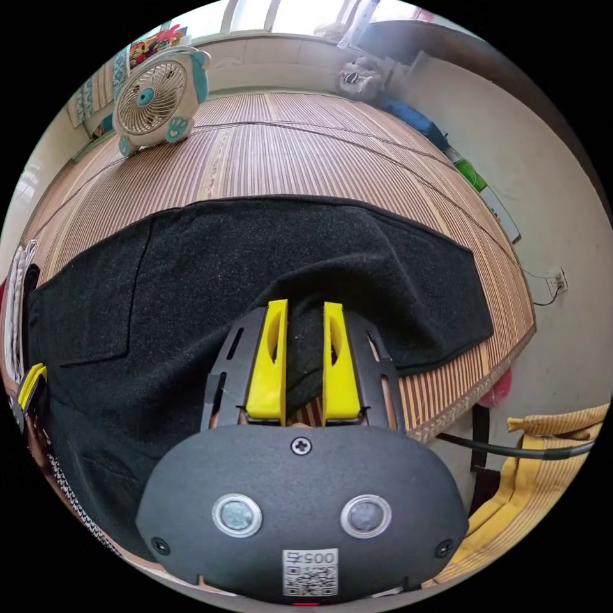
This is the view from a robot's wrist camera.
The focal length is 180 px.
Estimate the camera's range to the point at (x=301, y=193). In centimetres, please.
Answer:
22.7 cm
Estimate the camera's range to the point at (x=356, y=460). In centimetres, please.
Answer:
4.7 cm
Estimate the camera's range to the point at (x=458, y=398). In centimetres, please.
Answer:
18.4 cm
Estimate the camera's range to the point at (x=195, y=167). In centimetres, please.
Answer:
22.5 cm
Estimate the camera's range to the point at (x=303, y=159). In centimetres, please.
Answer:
26.2 cm
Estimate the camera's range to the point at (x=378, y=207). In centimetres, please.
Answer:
26.5 cm
